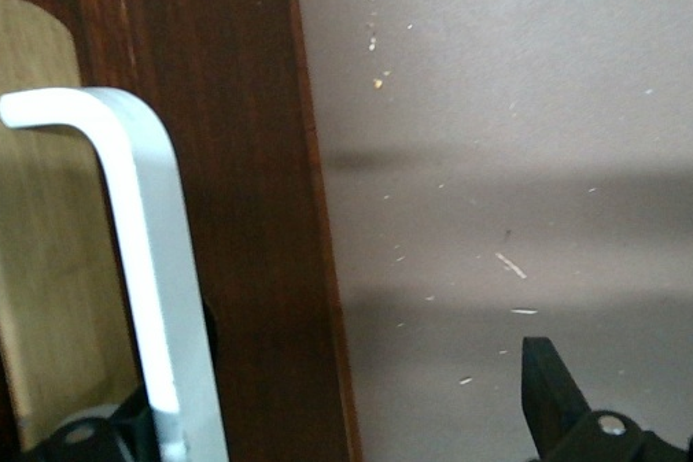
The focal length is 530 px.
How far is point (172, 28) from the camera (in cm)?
17.3
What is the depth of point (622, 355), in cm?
23.5
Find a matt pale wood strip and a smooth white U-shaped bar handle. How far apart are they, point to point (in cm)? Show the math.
Matt pale wood strip: at (30, 180), depth ≈ 11.8 cm
Smooth white U-shaped bar handle: at (128, 135), depth ≈ 11.0 cm
Offset across the image ≈ 2.8 cm
Depth offset = 11.8 - 11.0 = 0.8 cm
Total distance = √(offset across the image² + depth offset²) = √(2.8² + 0.8²) = 2.9 cm
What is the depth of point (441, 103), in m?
0.241
